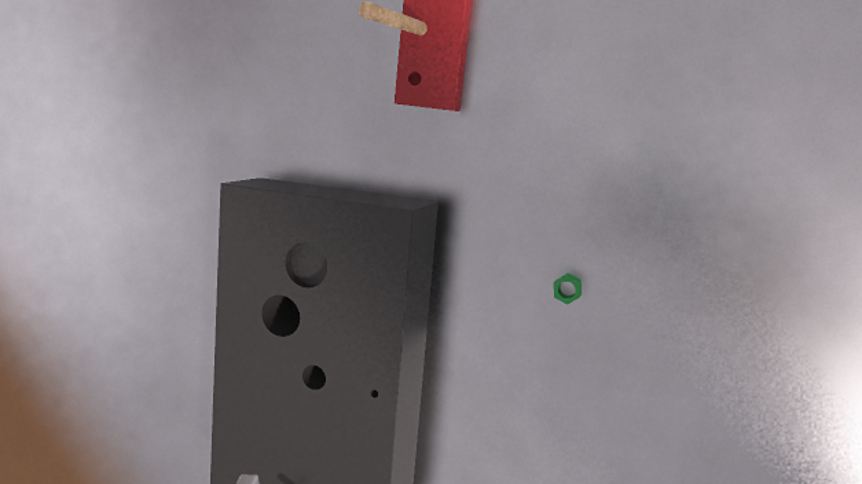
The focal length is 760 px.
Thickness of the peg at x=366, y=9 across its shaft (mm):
7
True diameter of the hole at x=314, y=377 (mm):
13
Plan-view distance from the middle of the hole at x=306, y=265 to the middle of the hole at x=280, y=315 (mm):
31
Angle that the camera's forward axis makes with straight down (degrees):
21
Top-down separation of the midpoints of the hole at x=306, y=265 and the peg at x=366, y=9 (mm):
126
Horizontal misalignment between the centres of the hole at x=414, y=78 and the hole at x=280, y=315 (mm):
134
